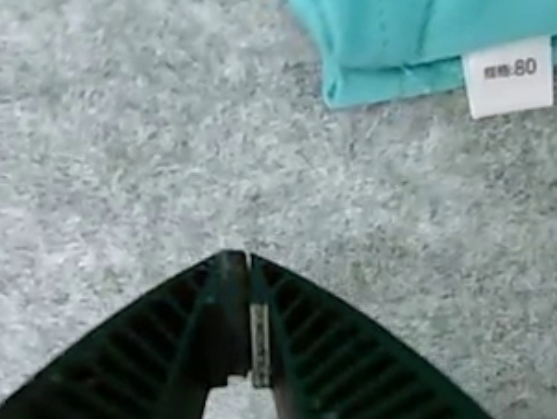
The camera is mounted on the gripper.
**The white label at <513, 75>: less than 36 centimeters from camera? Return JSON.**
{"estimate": true}

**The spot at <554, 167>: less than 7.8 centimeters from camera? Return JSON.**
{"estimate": false}

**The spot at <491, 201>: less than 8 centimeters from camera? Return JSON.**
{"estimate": false}

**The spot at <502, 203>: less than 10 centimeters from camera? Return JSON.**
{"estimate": false}

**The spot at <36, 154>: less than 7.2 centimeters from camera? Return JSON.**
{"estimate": false}

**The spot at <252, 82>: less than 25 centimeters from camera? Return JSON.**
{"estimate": true}

